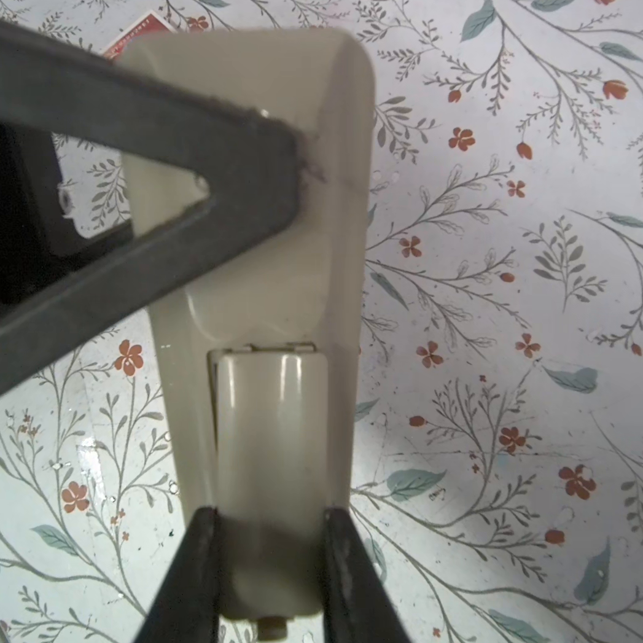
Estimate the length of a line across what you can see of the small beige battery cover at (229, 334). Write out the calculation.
True span ≈ 4.7 cm
Edge pixels: (155, 344), (359, 319)
Apparent span = √((359 - 155)² + (344 - 319)²) = 206 px
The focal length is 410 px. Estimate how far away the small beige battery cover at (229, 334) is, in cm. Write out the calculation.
Depth = focal length × true span / apparent span = 410 × 4.7 / 206 = 9.4 cm
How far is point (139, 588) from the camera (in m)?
0.220
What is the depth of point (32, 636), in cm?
21.8
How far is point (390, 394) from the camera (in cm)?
23.4
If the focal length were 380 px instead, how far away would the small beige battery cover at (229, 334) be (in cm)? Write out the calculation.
Depth = focal length × true span / apparent span = 380 × 4.7 / 206 = 8.7 cm
